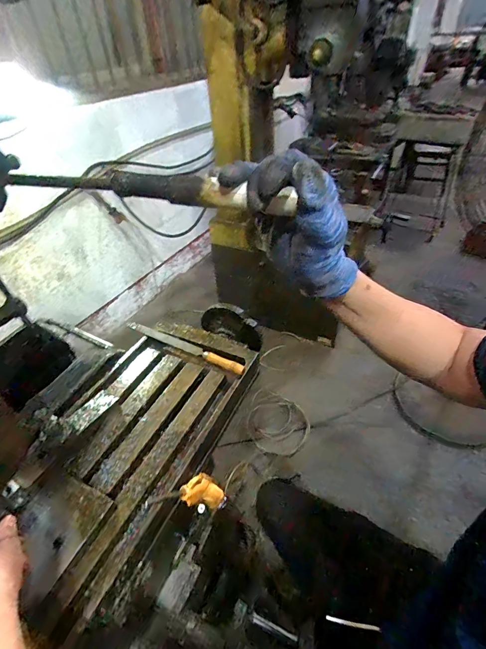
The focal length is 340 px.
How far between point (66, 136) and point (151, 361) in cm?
163.0

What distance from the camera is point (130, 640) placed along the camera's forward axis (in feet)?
1.519

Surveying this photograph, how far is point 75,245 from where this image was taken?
170.6cm

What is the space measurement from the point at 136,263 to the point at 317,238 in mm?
1997

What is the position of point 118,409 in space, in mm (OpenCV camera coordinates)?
(-207, 142, 559)

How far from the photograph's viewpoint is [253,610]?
0.521 m

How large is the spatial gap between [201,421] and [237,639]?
31.9 cm

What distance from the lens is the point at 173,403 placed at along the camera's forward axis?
55.9 cm

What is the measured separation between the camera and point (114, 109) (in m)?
1.736

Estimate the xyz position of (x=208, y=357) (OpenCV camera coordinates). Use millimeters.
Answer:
(-64, 61, 618)

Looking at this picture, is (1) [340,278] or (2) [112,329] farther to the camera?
(2) [112,329]

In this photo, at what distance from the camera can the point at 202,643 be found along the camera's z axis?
0.488 m

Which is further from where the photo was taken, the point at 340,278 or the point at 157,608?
the point at 157,608

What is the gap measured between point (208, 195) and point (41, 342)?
55.7 cm

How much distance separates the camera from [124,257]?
6.542 feet

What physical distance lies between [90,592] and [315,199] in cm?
47.6

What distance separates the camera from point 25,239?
1499 mm

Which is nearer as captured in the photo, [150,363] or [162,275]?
[150,363]

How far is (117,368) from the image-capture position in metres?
0.632

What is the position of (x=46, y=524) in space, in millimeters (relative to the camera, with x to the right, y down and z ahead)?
(-242, 245, 413)

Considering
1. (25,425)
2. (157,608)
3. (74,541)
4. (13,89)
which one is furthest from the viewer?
(13,89)

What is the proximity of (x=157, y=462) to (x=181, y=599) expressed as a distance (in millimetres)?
221

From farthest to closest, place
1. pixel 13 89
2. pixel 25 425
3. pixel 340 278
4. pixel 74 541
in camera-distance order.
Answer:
pixel 13 89 → pixel 25 425 → pixel 74 541 → pixel 340 278
